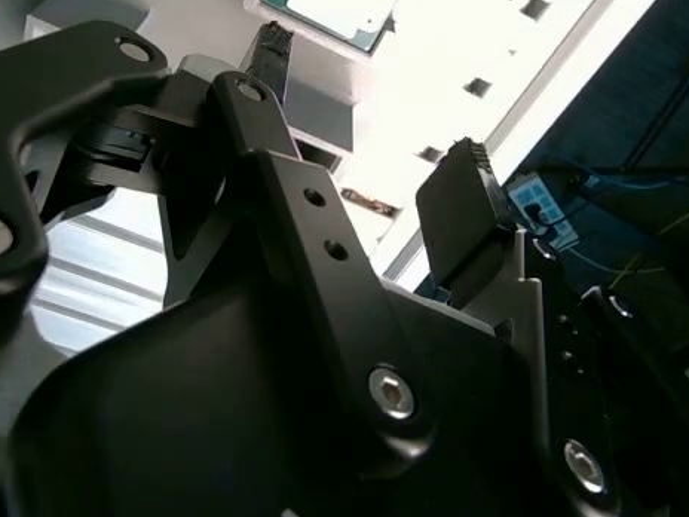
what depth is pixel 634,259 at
About 1.411 meters
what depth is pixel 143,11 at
About 0.229 meters
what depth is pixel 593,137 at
About 1.206 meters
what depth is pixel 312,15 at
About 0.218 meters
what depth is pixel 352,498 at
About 0.065 meters
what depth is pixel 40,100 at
About 0.081 meters
